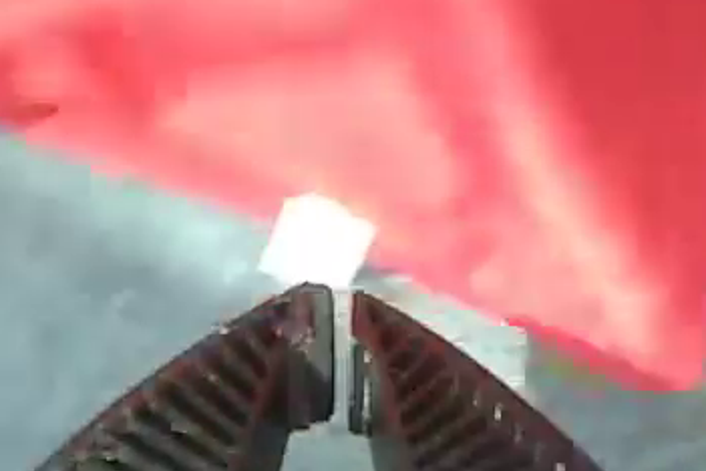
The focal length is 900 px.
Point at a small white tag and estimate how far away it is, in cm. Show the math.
Location: (320, 244)
Opposite edges: (273, 227), (361, 263)
Apparent size = sqrt((361 - 273)**2 + (263 - 227)**2) = 95 px
Physical size ~ 2.1 cm
Distance = focal length * physical size / apparent size = 900 * 2.1 / 95 = 19.9 cm
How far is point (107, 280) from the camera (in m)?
0.210
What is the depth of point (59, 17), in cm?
17.5
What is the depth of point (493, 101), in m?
0.181
